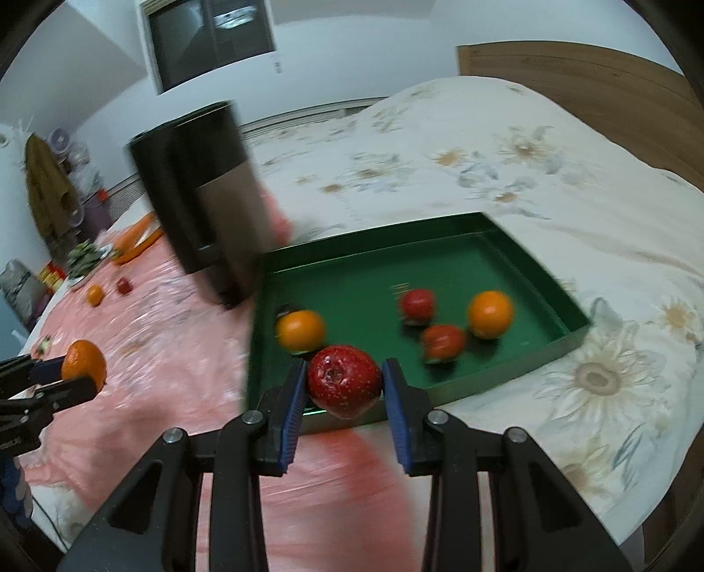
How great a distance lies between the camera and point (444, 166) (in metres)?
0.511

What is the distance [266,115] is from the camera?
1577 mm

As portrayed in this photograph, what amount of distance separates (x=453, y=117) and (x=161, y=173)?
2.363 feet

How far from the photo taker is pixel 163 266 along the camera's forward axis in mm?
407

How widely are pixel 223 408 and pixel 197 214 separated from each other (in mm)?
180

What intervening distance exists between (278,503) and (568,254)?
408 mm

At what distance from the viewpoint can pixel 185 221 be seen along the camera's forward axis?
0.203 meters

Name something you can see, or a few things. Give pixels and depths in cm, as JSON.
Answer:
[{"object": "green tray", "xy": [568, 304], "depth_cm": 19.5}, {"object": "red fruit", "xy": [344, 381], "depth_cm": 10.2}]

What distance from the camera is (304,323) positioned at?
221mm

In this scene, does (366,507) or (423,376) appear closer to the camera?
(366,507)

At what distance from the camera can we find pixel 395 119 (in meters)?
0.751

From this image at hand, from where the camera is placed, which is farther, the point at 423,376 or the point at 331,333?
the point at 331,333

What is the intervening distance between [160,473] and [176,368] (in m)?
0.224

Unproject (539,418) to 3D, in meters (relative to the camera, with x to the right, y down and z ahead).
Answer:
(0.147, 0.093, 0.150)

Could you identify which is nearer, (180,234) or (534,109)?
(180,234)

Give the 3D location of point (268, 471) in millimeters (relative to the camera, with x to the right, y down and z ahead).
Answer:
(-22, 51, 64)

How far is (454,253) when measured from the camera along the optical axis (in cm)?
31.3

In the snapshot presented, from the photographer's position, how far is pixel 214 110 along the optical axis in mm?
201
